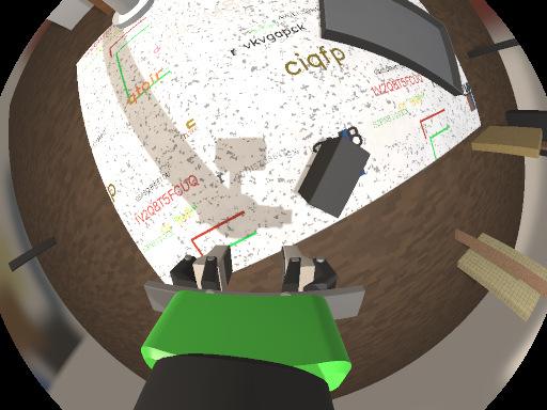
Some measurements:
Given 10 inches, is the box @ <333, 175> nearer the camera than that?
yes
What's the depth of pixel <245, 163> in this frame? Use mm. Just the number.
213
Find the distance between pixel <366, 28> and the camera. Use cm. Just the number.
15.9
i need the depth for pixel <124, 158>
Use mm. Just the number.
202
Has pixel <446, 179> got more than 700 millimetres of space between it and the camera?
yes
